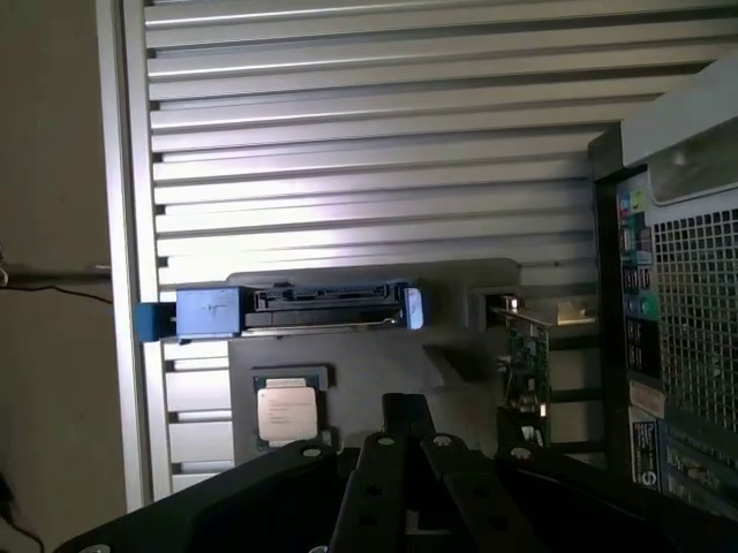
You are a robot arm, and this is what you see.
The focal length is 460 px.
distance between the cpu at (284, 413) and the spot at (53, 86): 136.7 centimeters
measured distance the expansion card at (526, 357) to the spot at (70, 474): 139.7 centimeters
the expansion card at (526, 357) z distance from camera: 27.7 centimeters
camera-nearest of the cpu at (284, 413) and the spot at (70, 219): The cpu at (284, 413)
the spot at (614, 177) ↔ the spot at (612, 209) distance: 2.4 centimeters
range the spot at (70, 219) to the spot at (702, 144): 140.7 centimeters
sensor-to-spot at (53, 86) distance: 123.2 centimeters
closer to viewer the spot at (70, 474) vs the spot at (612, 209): The spot at (612, 209)
